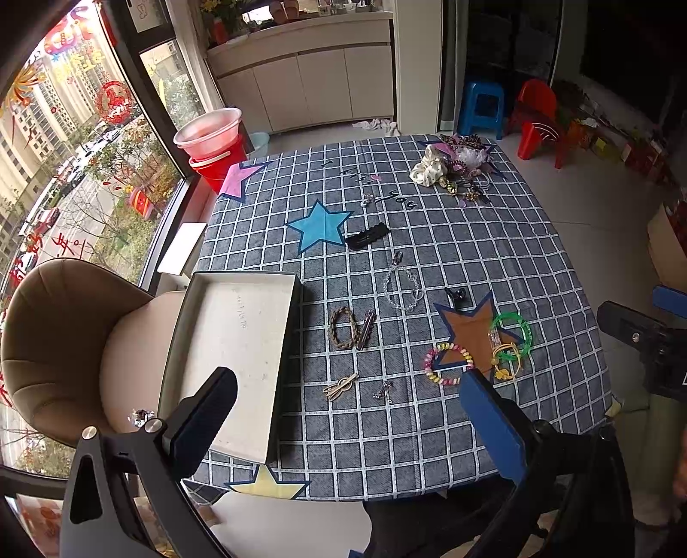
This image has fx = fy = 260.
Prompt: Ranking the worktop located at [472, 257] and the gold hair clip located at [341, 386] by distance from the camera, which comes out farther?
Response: worktop

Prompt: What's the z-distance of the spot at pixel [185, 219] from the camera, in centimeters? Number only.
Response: 126.4

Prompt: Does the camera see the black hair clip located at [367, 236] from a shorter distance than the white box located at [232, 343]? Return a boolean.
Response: false

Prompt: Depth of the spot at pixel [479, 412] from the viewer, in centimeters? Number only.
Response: 8.8

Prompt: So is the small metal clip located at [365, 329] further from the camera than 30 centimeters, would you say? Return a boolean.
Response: true

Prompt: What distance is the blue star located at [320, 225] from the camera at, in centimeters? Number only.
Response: 49.9

